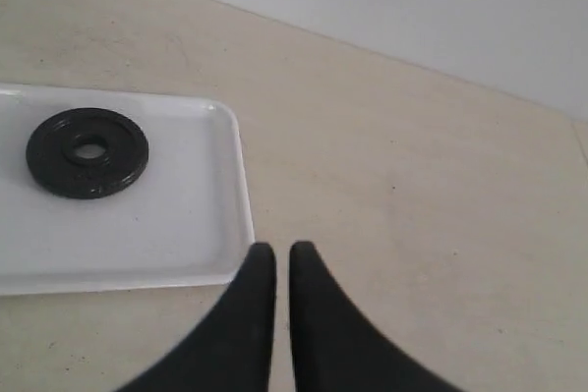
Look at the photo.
Along the image's horizontal axis, which side of the jaws does the black plate at (87,151) fall on? left
Given that the tray at (191,225) won't move, must the black plate at (87,151) go left or right to reach it? right
Compared to the tray at (191,225), which way vertically is the black plate at (87,151) in the image, down or up? up
